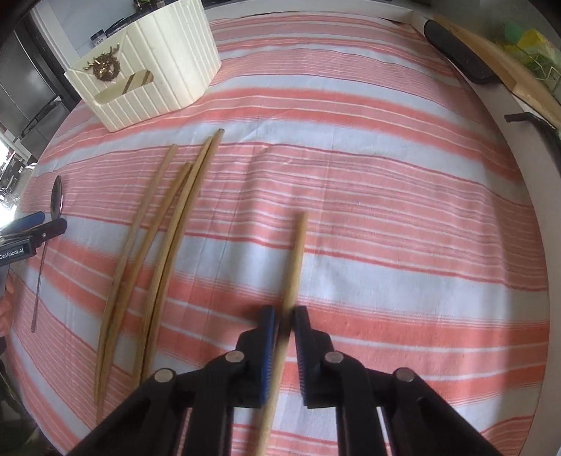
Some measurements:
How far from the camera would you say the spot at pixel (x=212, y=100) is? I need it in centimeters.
21.4 cm
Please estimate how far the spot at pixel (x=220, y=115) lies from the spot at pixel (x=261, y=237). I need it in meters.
0.136 m
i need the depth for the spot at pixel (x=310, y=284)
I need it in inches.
5.0 in
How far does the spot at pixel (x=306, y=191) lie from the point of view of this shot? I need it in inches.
6.0 in
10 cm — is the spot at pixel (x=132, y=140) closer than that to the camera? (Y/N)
N
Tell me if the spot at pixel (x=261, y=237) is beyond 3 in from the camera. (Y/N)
Y
